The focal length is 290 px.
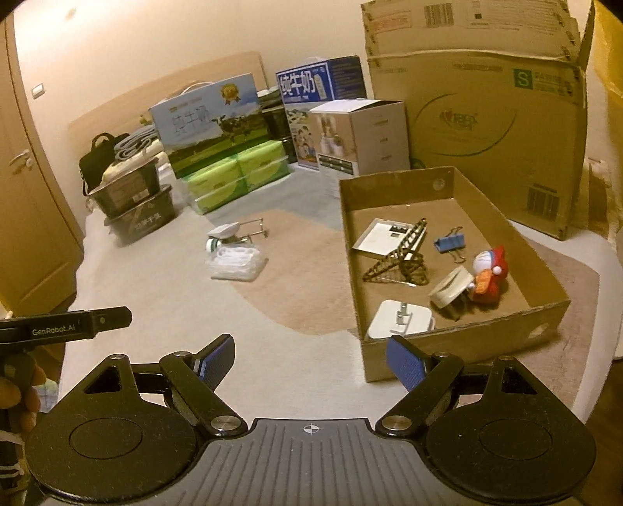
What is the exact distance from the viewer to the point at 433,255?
1.240ft

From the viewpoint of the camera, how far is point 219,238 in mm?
483

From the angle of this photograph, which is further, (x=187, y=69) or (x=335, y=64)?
(x=187, y=69)

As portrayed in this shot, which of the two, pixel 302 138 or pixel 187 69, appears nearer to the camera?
pixel 302 138

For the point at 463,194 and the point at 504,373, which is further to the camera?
the point at 463,194

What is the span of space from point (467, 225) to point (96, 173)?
5.596 ft

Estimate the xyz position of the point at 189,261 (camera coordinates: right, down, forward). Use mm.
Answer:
(-224, -14, 507)

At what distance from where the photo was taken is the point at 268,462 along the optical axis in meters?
0.046

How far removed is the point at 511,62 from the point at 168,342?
2.020 ft

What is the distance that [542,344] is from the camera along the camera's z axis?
0.227 meters

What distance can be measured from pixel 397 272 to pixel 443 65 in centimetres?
34.3

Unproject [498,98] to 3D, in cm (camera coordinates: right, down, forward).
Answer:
(27.5, -24.9, 30.4)

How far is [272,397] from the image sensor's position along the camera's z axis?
267 millimetres

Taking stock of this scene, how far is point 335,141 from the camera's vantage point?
475mm

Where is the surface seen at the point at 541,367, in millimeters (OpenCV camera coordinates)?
(231, 98, 210)

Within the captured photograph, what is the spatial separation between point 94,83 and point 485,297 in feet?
6.622

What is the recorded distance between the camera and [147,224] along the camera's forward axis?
658 millimetres

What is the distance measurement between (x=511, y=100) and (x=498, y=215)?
0.582 feet

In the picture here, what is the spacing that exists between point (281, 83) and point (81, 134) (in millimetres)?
1385

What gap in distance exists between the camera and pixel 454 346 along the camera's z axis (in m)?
0.223

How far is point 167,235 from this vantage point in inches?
24.87

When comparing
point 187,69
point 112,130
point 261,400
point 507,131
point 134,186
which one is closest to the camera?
point 261,400

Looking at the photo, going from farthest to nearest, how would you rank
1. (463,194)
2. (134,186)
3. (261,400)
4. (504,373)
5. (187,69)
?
1. (187,69)
2. (134,186)
3. (463,194)
4. (261,400)
5. (504,373)
